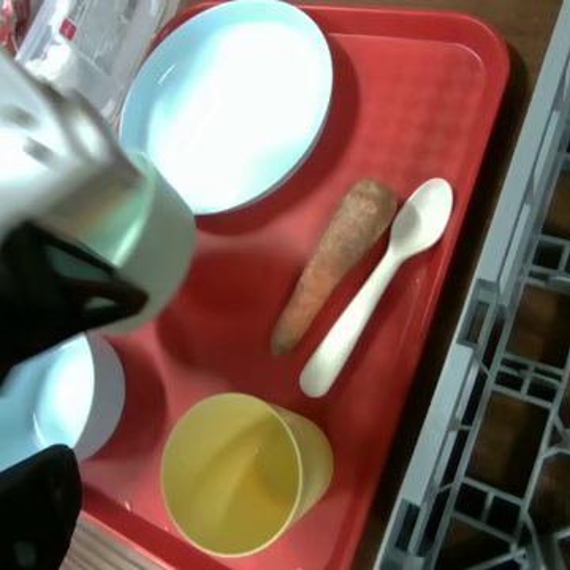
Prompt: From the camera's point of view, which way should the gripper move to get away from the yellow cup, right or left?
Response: Right.

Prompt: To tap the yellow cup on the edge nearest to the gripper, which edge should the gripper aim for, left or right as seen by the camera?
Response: Right.

